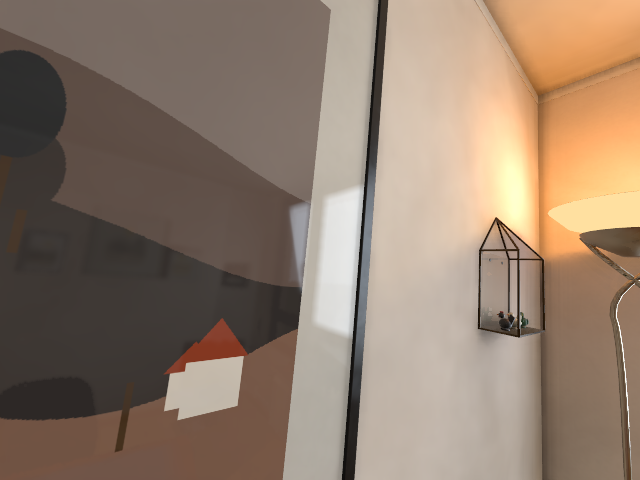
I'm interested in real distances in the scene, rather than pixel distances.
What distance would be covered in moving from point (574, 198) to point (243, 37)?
1.372 metres

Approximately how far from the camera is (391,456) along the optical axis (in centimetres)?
46.6

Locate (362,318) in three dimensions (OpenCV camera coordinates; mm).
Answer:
(68, 125, 407)

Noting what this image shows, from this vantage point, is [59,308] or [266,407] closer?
[59,308]

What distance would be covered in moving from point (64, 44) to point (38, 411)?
0.974 feet

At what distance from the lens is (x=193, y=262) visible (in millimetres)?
267

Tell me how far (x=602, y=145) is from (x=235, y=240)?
4.821 ft

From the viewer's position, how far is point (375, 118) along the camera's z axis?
0.448 metres

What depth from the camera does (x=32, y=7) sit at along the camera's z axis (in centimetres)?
20.4

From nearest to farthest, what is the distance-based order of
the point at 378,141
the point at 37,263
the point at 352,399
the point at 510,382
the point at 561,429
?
the point at 37,263, the point at 352,399, the point at 378,141, the point at 510,382, the point at 561,429

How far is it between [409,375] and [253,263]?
40.8 centimetres

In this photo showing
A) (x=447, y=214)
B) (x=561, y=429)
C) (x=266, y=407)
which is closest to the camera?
(x=266, y=407)

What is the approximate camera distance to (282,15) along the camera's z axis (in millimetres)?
346

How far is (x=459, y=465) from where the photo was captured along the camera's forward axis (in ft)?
2.018

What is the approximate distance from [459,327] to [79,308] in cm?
72.1

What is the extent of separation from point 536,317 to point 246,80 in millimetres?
1334

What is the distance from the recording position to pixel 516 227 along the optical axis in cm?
94.6

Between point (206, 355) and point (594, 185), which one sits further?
point (594, 185)

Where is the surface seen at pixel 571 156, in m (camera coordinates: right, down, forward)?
(1.070, -0.355, 1.084)

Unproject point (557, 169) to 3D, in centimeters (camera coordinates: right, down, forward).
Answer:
(103.8, -30.8, 111.4)

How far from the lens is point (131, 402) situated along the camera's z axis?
231mm

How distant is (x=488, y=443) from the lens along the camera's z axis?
72.0 cm
